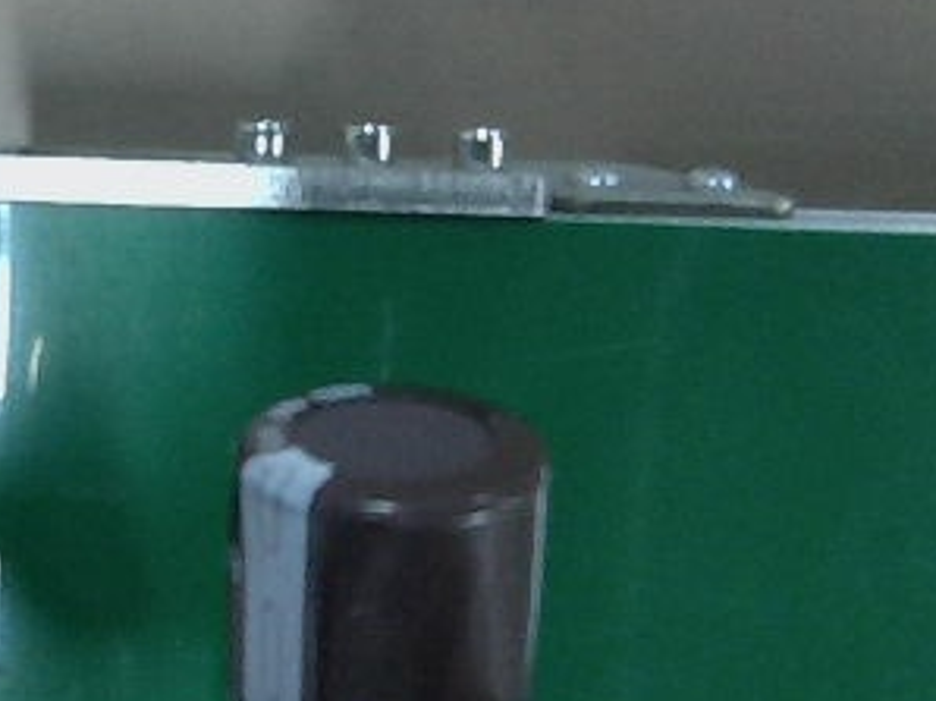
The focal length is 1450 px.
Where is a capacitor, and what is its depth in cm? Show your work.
Position in the image: (387, 554)
Edges: (238, 672), (529, 692)
Span in the image = sqrt((529 - 238)^2 + (692 - 672)^2) = 292 px
Physical span ≈ 2.8 cm
Distance = focal length * physical span / span in the image = 1450 * 2.8 / 292 = 13.9 cm
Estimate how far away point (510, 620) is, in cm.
13.5
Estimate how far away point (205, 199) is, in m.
0.179
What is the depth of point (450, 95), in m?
0.252
